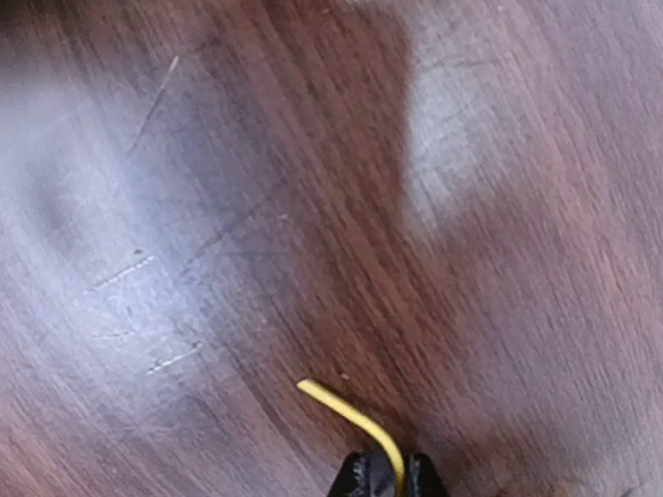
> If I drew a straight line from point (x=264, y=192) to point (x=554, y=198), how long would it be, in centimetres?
5
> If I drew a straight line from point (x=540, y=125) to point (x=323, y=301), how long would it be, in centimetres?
5
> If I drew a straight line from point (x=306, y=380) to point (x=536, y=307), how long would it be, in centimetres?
5
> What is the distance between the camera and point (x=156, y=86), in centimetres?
8
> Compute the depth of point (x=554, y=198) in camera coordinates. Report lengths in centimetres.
8
